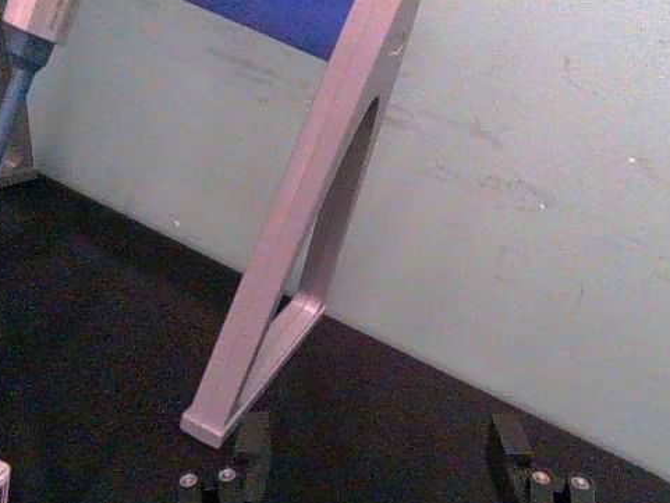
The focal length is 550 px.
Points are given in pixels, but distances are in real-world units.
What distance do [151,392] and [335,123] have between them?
7.35 inches

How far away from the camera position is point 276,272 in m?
0.278

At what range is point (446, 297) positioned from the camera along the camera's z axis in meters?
0.422

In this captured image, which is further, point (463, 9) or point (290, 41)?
point (463, 9)

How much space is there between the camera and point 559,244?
384 millimetres

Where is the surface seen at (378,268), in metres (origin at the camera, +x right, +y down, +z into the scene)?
(0.034, 0.013, 0.431)

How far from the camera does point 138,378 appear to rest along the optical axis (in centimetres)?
32.5

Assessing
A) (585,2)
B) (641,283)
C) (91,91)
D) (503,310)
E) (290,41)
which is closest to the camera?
(290,41)

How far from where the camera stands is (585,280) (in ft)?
1.266

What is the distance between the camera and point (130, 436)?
0.289 metres

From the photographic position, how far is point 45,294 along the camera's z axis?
0.360m

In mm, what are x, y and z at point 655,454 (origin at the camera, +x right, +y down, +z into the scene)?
(250, 159, 414)

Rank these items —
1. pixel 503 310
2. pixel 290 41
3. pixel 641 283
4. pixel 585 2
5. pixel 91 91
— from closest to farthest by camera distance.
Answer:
pixel 290 41 → pixel 585 2 → pixel 641 283 → pixel 503 310 → pixel 91 91

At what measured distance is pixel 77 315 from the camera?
0.354 metres

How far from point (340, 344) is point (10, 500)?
23.4 cm

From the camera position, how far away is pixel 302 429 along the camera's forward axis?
13.07 inches

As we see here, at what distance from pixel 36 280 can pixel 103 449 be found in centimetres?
14.7

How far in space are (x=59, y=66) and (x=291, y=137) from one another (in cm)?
21.0

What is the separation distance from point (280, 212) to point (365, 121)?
76 millimetres

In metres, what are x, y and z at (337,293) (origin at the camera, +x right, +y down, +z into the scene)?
(0.003, 0.034, 0.448)

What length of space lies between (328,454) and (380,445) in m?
0.039

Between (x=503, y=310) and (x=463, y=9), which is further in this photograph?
(x=503, y=310)
